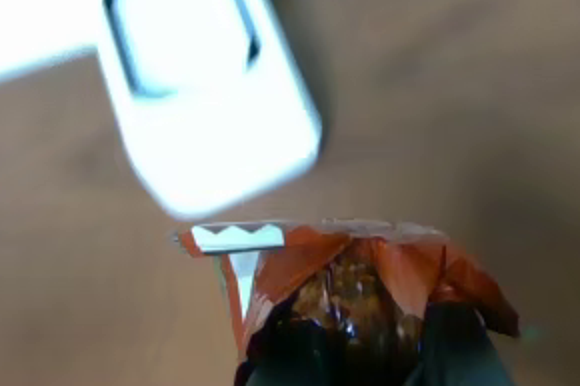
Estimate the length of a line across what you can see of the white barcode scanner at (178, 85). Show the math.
Physical size: about 9.2 cm
Edge pixels: (116, 112), (285, 40)
Size in pixels = sqrt((285 - 116)^2 + (112 - 40)^2) = 184 px
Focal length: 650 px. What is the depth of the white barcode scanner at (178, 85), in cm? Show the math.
Depth = focal length * physical size / size in pixels = 650 * 9.2 / 184 = 32.5 cm
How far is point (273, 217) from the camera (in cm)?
35.3
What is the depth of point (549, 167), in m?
0.34
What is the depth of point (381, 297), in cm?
8.0
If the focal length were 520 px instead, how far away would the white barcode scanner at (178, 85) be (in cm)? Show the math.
Depth = focal length * physical size / size in pixels = 520 * 9.2 / 184 = 26.0 cm
